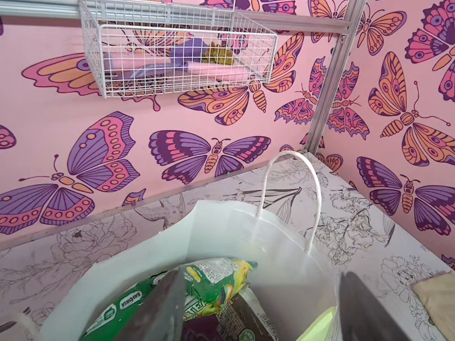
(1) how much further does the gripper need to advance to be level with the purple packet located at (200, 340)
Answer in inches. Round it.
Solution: Something like 5 in.
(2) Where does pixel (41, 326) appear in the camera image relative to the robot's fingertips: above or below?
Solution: In the camera image, pixel (41, 326) is below the robot's fingertips.
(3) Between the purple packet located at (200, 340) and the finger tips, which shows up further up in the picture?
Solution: The finger tips are further up in the picture.
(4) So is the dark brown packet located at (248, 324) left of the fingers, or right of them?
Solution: Going by the photo, left.
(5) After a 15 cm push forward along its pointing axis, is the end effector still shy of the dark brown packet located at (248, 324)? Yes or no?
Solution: no
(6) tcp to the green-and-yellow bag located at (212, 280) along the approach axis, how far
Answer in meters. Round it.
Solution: About 0.11 m.
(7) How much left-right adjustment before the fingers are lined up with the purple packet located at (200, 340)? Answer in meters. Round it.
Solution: For the purple packet located at (200, 340): 0.07 m to the left.
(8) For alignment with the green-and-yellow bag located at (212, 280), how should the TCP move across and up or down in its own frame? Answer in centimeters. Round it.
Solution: The in-plane displacement from the gripper axis to the green-and-yellow bag located at (212, 280) amounts to 5 cm to the left and 15 cm down.
